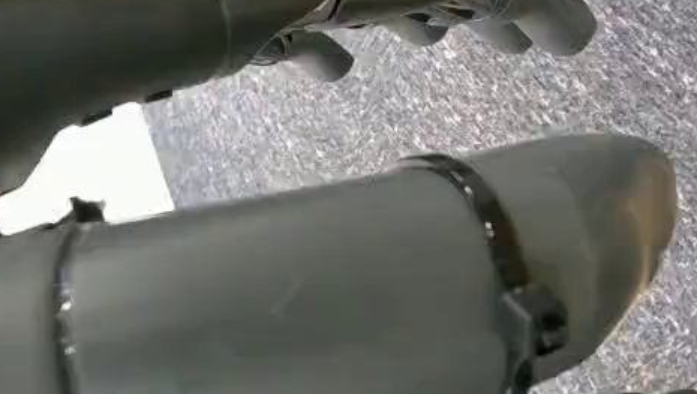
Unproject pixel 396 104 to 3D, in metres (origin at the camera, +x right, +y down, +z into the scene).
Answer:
(0.067, -0.125, 0.865)

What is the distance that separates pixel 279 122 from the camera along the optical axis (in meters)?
1.109

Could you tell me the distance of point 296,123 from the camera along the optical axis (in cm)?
106.7

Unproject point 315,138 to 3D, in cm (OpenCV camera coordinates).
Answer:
(-4.8, -9.1, 102.0)

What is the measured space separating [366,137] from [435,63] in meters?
0.162

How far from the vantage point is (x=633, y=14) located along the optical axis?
584mm

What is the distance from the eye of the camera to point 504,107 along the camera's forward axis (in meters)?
0.714

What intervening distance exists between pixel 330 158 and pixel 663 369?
1.879 ft

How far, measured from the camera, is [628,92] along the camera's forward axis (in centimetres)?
58.7

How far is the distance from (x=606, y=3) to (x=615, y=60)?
0.195ft

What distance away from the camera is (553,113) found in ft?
2.162

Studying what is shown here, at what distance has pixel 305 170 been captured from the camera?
1039 millimetres

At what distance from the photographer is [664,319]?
0.555m

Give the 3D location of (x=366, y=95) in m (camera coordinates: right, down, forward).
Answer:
(0.028, -0.145, 0.919)

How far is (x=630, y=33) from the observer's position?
0.588 metres
